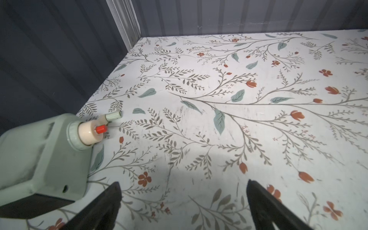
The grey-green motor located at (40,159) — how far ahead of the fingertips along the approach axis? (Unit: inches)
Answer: The grey-green motor located at (40,159): 0.9 inches.
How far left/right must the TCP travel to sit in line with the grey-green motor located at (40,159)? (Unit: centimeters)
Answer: It comes to 12.1 centimeters left.
